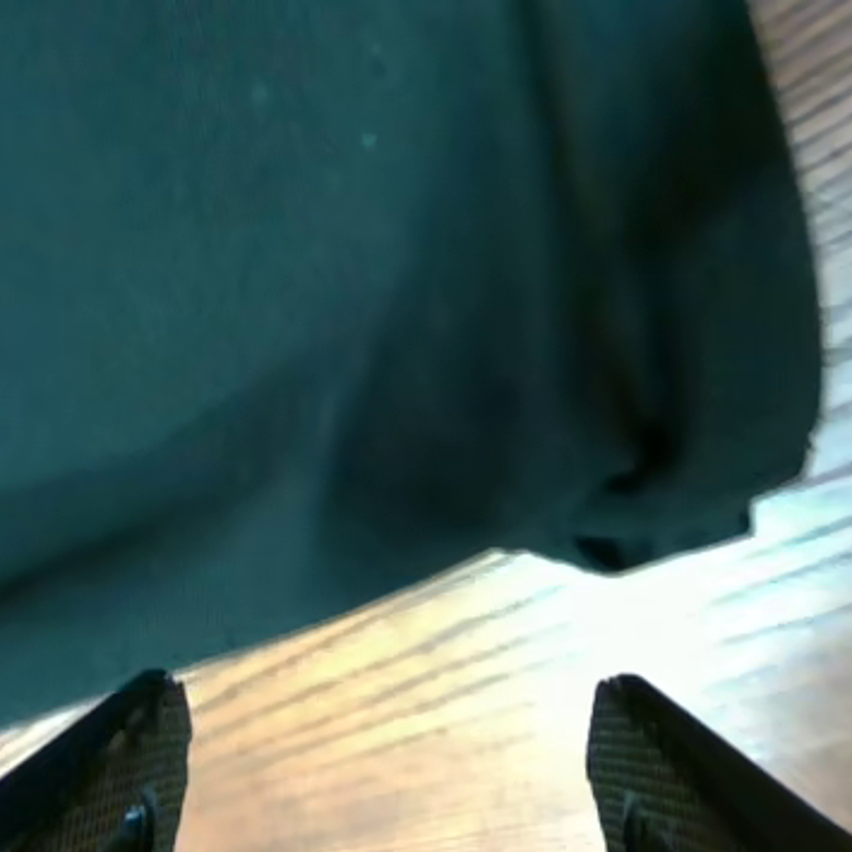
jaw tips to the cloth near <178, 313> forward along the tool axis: 0.071 m
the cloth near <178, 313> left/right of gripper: Left
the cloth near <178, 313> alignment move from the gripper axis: Left: 0.040 m / up: 0.030 m
